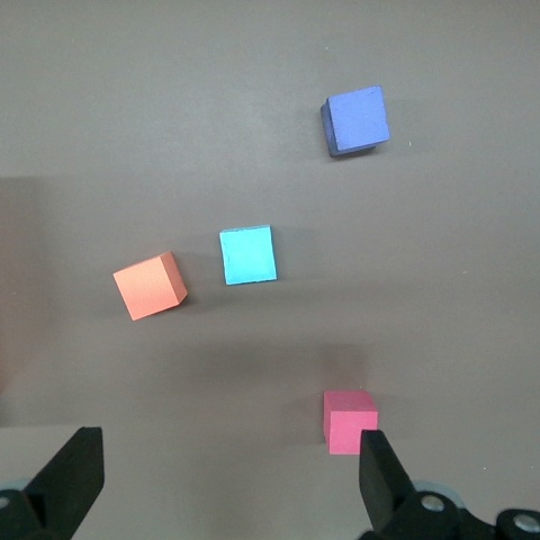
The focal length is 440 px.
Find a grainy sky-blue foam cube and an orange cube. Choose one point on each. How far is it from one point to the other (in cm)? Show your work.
Grainy sky-blue foam cube: at (249, 258), depth: about 49.7 cm
Orange cube: at (151, 286), depth: about 50.0 cm
Gap in the image plane: about 11.7 cm
Depth gap = 50.0 - 49.7 = 0.3 cm
Distance = sqrt(gap in the image plane^2 + depth gap^2) = sqrt(11.7^2 + 0.3^2) = 11.7 cm
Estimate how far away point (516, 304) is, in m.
0.569
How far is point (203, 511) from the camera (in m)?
0.622
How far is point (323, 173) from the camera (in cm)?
54.0
